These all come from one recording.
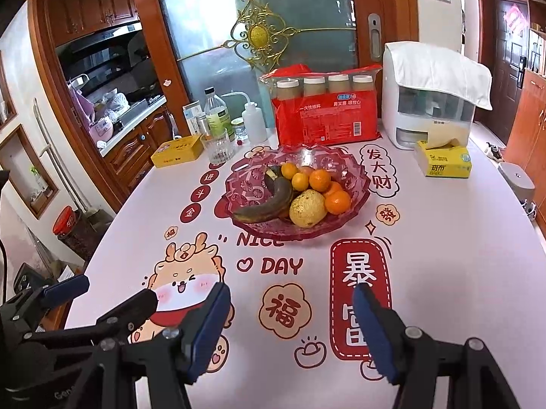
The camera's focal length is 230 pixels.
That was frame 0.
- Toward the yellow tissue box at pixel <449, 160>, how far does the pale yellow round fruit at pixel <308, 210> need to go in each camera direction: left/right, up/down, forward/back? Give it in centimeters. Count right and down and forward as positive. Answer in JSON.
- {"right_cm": 34.8, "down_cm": -12.9, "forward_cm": 5.6}
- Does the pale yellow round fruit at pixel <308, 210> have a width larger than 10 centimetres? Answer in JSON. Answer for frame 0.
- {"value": false}
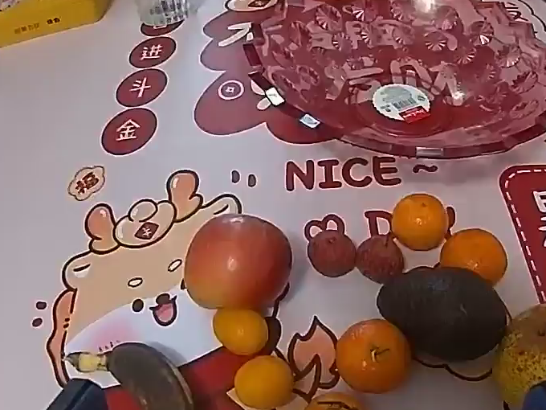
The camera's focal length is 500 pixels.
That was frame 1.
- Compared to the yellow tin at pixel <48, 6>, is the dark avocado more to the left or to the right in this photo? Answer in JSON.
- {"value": "right"}
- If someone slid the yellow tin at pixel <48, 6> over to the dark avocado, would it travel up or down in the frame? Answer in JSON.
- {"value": "down"}
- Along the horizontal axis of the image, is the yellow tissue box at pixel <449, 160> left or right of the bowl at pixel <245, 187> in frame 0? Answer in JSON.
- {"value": "right"}
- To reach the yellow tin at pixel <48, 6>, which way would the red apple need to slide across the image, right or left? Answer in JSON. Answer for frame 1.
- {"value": "left"}
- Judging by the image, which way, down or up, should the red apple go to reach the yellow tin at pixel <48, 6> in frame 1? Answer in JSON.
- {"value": "up"}
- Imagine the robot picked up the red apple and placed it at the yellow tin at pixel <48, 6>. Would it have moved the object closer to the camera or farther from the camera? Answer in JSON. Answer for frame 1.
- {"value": "farther"}
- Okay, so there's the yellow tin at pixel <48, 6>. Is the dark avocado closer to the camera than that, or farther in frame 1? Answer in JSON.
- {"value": "closer"}
